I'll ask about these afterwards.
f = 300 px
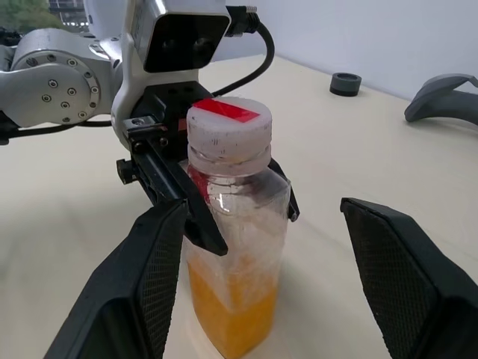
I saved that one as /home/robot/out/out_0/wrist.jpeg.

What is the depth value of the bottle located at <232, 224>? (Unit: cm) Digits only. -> 13
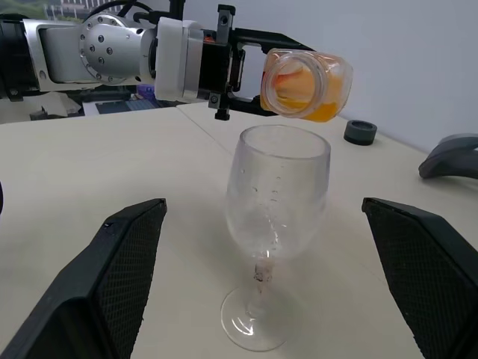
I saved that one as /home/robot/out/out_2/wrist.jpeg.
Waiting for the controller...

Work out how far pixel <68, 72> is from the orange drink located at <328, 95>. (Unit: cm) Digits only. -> 23
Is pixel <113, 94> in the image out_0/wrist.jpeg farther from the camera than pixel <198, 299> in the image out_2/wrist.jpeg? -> No
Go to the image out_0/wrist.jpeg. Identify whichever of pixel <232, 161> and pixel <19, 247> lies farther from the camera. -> pixel <19, 247>
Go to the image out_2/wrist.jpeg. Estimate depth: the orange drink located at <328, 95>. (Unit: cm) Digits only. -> 21
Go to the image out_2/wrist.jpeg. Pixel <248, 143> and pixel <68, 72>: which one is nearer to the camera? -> pixel <248, 143>
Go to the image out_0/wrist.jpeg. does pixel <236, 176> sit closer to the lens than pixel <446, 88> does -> Yes
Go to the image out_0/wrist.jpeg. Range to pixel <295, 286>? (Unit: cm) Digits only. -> 25
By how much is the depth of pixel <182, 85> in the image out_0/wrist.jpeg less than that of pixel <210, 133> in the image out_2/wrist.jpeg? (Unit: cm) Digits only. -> 43
